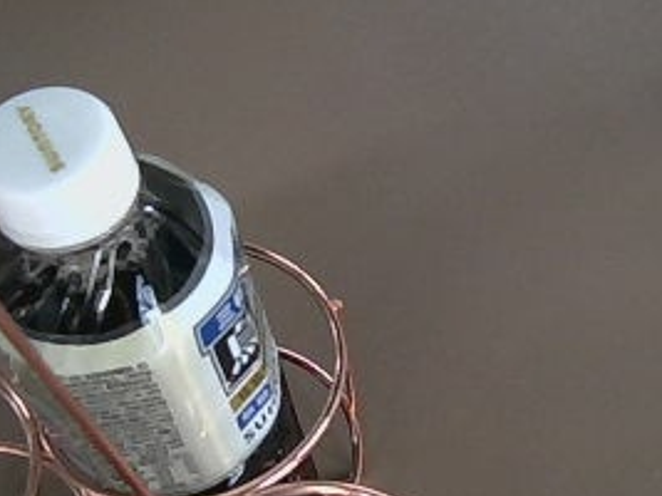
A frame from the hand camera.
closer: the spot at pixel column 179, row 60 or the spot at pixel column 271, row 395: the spot at pixel column 271, row 395
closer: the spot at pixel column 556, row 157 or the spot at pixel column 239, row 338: the spot at pixel column 239, row 338
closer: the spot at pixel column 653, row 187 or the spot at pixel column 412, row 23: the spot at pixel column 653, row 187
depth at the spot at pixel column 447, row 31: 537 mm
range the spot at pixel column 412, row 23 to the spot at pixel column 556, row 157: 105 mm
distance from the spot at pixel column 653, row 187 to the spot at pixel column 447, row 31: 128 mm
